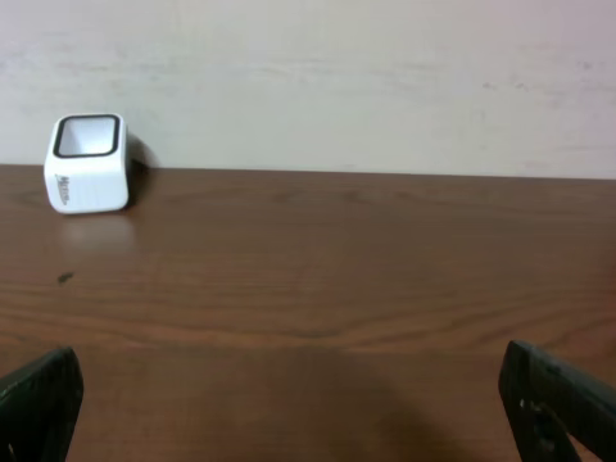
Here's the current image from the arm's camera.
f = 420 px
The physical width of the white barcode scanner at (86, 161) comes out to 8.8 centimetres.
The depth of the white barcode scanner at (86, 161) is 46.8 centimetres.
